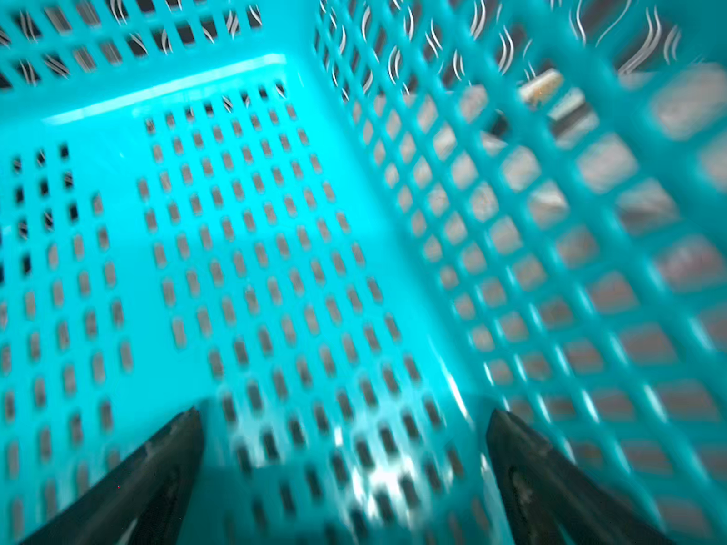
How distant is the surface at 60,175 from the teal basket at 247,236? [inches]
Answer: 3.4 in.
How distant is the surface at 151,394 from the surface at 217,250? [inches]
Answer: 2.2 in.
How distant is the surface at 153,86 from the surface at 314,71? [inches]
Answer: 3.2 in.
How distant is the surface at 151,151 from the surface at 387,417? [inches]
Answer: 5.9 in.
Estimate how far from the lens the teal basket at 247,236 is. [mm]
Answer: 131 mm.
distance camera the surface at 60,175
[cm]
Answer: 12.4 cm.
